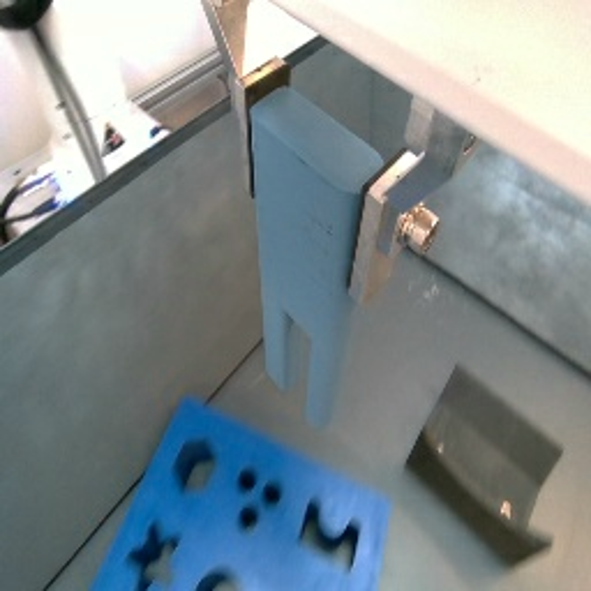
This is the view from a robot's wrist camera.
the point at (317, 252) / the point at (183, 449) distance (centimetres): 28.5
depth reading for the point at (317, 252) (centimetres): 15.1
the point at (183, 449) farther than the point at (252, 562) by (centimetres): 5.5
camera depth of the point at (368, 268) (centimetres): 13.2
sensor-to-point at (414, 49) distance (centimetres): 7.5
front-most of the point at (171, 24), the point at (139, 211): point at (139, 211)
